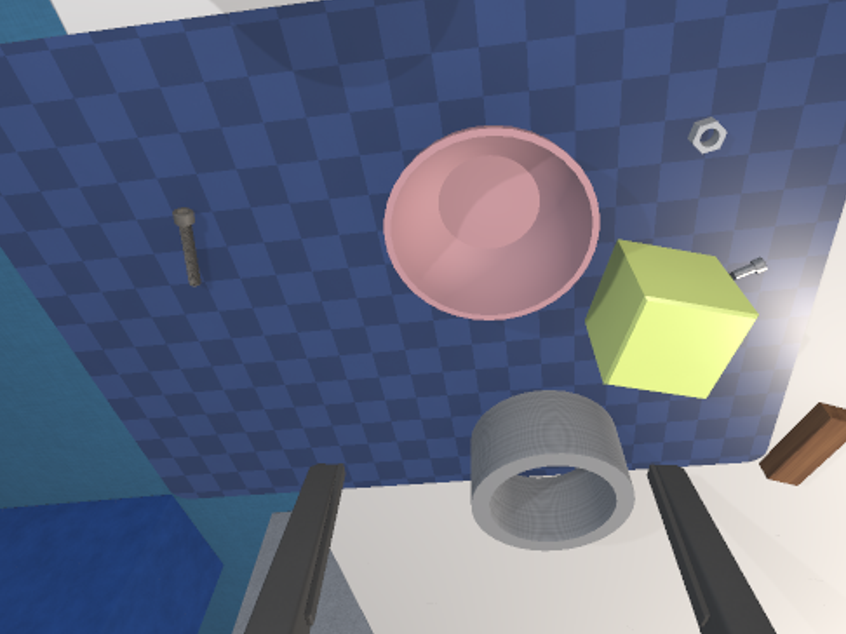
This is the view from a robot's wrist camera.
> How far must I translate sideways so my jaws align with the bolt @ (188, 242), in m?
left 0.145 metres
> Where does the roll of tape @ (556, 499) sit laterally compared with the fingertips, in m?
right 0.056 metres
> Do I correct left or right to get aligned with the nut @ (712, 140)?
right
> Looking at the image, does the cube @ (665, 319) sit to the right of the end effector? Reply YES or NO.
YES
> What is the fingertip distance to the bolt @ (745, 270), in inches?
approximately 8.0 inches
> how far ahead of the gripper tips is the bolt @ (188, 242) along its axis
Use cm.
approximately 14.9 centimetres
